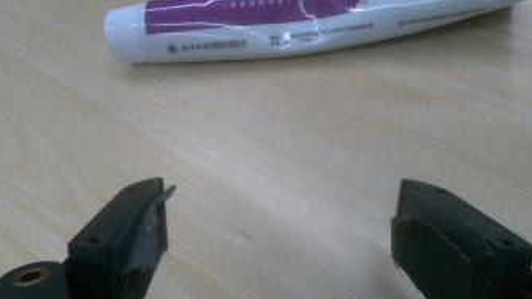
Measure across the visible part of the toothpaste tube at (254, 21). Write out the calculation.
Physical span ≈ 17.2 cm
Endpoints: (105, 27), (481, 13)
Span in pixels = √((481 - 105)² + (27 - 13)²) = 376 px
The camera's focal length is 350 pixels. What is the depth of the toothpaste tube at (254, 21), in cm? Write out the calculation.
Depth = focal length × physical span / span in pixels = 350 × 17.2 / 376 = 16.0 cm
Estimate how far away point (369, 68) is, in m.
0.163
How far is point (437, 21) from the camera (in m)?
0.147
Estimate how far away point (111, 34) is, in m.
0.171
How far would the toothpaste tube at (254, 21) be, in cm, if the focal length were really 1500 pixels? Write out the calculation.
Depth = focal length × physical span / span in pixels = 1500 × 17.2 / 376 = 68.6 cm
